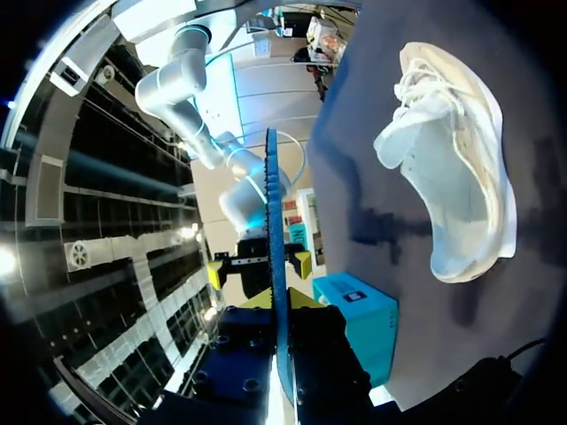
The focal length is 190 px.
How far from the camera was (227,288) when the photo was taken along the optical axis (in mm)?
2439

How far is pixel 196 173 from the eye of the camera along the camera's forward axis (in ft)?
6.843

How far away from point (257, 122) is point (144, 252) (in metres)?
5.162

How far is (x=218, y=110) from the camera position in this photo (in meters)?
1.631

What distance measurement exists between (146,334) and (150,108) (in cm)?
641.3

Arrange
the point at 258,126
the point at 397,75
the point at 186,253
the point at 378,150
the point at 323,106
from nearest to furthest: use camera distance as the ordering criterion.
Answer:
the point at 378,150
the point at 397,75
the point at 323,106
the point at 258,126
the point at 186,253

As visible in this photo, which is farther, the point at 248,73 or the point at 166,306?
the point at 166,306

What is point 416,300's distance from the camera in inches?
10.68

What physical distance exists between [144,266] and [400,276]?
244.80 inches

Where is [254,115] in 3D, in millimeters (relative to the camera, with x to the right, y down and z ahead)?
(-351, -1311, 2150)

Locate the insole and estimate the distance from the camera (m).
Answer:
[276, 257], 0.091 m

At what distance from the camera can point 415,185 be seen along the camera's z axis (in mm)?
153

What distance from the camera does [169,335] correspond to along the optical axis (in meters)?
4.752

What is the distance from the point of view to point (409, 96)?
0.423 feet

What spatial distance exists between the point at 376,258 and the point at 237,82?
8.859ft

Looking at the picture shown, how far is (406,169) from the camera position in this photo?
15.0cm

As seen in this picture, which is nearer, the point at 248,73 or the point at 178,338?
the point at 248,73

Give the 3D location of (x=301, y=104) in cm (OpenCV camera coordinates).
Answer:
(26.6, -151.4, 219.6)
